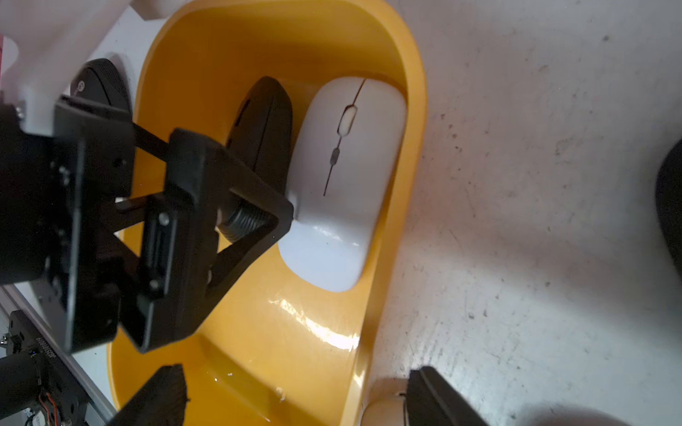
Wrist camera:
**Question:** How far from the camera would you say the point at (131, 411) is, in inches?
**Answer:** 2.7 in

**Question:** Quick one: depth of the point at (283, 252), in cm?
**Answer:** 18.5 cm

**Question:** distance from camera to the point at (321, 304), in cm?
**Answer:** 19.6 cm

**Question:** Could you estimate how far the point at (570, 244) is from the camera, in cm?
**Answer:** 15.0 cm

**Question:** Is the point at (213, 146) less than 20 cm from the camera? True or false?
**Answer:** true

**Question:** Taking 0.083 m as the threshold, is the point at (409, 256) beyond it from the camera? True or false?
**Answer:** true

